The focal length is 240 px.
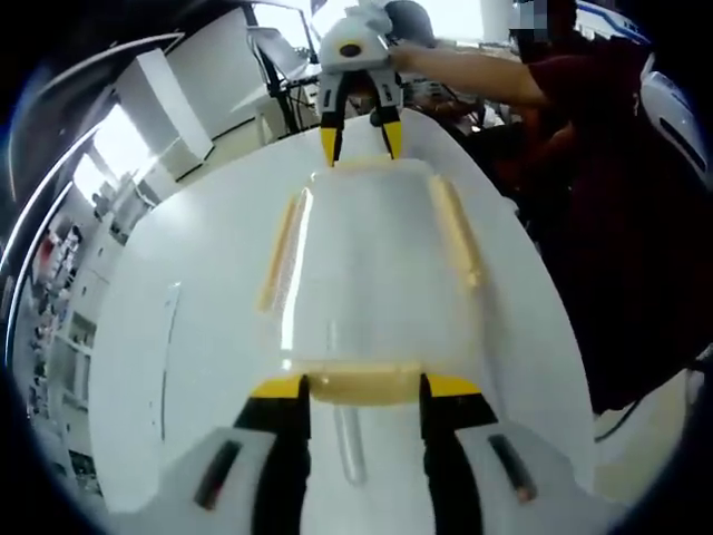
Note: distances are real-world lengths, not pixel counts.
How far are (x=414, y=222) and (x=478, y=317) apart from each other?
0.12 m

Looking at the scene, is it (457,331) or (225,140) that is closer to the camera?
(457,331)

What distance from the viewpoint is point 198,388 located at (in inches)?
9.35

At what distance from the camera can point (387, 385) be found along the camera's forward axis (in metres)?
0.11

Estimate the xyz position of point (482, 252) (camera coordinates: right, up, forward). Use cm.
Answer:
(15.1, 1.8, 26.2)

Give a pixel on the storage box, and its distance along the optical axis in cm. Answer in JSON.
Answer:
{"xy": [367, 268], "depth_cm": 20.6}

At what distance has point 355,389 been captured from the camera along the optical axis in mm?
110

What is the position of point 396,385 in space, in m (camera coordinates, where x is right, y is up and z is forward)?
(0.018, -0.060, 0.107)

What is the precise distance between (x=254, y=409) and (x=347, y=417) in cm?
15.5

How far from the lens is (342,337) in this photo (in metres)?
0.18

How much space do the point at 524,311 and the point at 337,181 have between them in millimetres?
248

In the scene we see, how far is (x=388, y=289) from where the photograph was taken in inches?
7.62

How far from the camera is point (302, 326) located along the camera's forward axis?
0.630 feet

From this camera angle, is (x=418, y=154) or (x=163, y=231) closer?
(x=418, y=154)

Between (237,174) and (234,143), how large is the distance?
139.85 inches

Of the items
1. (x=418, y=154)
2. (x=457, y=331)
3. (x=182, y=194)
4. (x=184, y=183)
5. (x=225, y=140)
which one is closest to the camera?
(x=457, y=331)

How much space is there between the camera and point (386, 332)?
0.18m

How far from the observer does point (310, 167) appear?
450 millimetres
